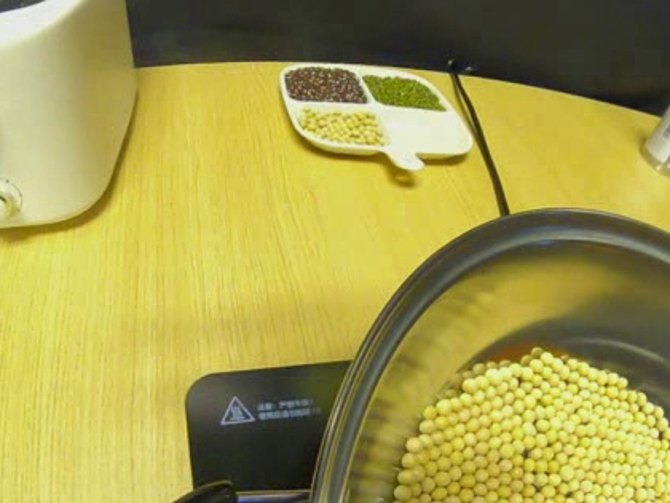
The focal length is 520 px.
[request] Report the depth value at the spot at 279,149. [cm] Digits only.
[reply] 40
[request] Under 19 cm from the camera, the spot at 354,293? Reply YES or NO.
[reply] NO
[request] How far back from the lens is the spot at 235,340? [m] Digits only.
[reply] 0.27
